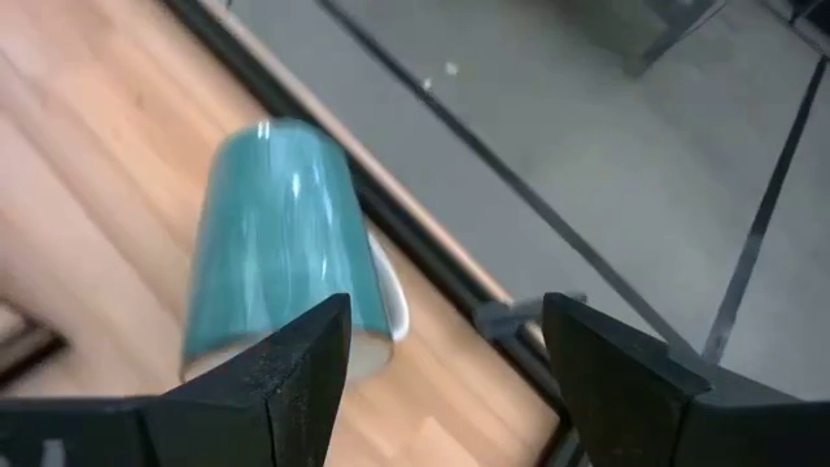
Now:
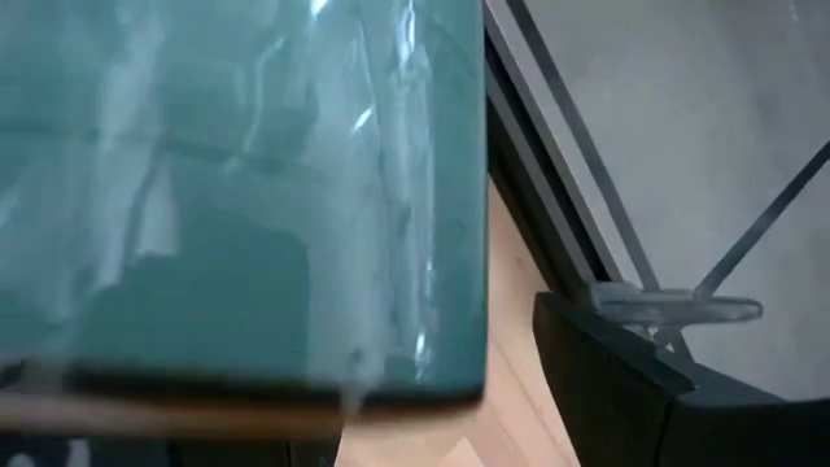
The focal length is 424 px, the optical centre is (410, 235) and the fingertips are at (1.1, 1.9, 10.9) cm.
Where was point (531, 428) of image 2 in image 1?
[480, 414]
